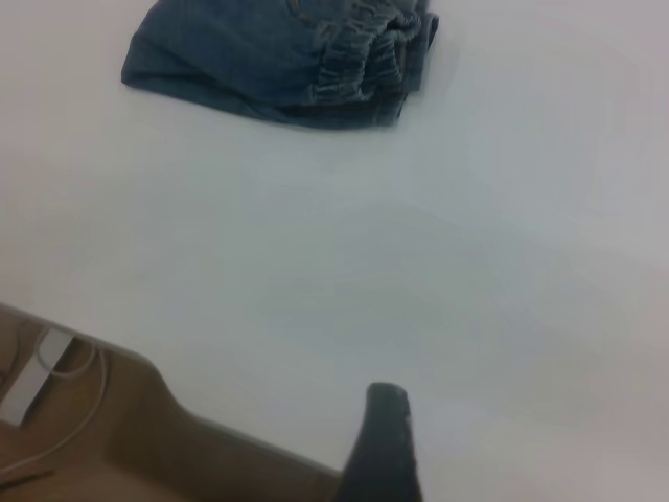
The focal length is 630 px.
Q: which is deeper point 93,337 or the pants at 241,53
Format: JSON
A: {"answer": "pants at 241,53"}
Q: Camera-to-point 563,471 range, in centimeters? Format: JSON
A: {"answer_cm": 42.4}
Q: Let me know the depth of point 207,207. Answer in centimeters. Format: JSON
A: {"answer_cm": 54.9}
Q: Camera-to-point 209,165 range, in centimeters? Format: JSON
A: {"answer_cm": 57.1}
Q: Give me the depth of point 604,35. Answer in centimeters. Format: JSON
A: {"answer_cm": 62.7}
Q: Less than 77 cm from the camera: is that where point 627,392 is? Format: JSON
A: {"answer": true}
